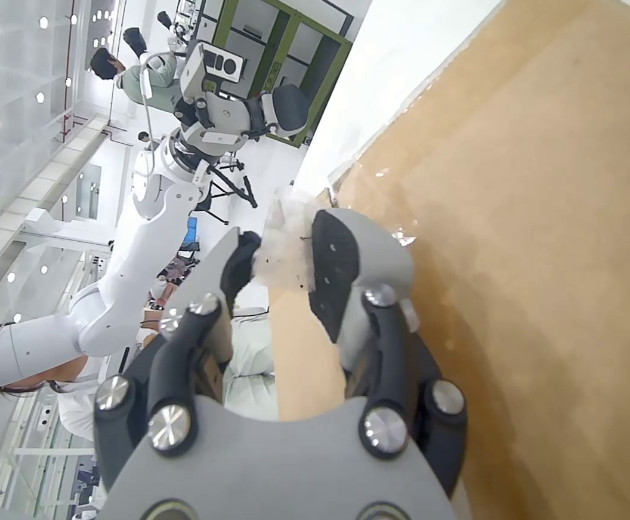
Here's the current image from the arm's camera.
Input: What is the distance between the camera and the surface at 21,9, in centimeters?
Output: The surface at 21,9 sits about 307.7 centimeters away.
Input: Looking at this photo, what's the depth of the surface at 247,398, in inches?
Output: Its depth is about 34.5 inches.
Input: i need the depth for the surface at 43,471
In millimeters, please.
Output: The depth is 3781 millimeters.
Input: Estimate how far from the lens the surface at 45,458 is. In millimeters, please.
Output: 3845 millimeters, roughly.
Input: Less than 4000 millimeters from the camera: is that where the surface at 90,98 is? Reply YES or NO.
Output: NO
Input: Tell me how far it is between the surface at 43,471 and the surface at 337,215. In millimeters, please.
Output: Straight line: 6336 millimeters.
